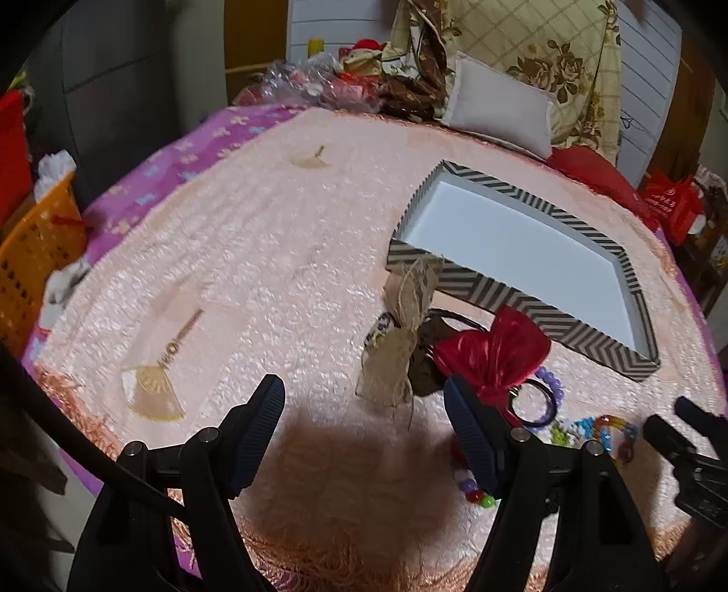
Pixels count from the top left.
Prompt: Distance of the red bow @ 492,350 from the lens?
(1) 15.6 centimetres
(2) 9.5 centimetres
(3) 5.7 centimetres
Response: (1) 15.6 centimetres

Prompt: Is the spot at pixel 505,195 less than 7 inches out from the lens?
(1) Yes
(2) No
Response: (2) No

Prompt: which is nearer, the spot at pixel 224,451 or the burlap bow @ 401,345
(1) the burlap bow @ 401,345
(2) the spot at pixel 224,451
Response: (2) the spot at pixel 224,451

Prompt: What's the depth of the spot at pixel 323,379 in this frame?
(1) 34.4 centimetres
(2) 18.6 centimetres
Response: (2) 18.6 centimetres

